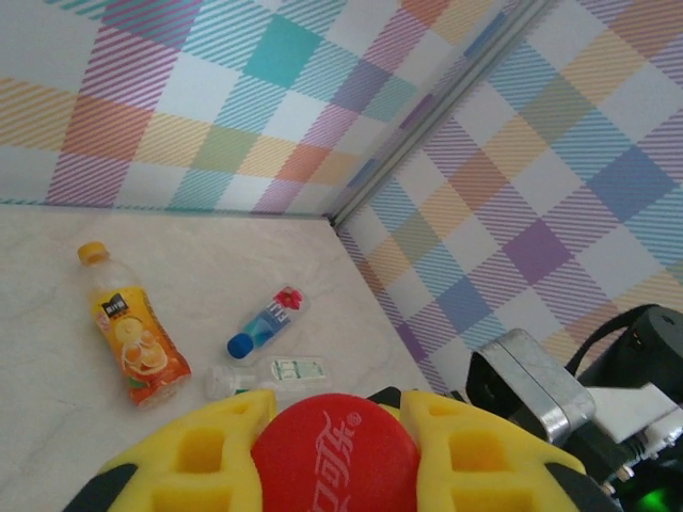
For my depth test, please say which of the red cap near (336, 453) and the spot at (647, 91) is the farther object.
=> spot at (647, 91)
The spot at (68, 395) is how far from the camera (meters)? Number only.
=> 0.424
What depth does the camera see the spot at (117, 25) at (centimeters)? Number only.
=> 42.9
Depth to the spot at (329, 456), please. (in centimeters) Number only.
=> 7.4
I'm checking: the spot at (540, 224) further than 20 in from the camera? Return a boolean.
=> True
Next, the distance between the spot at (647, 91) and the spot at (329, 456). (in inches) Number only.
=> 31.1
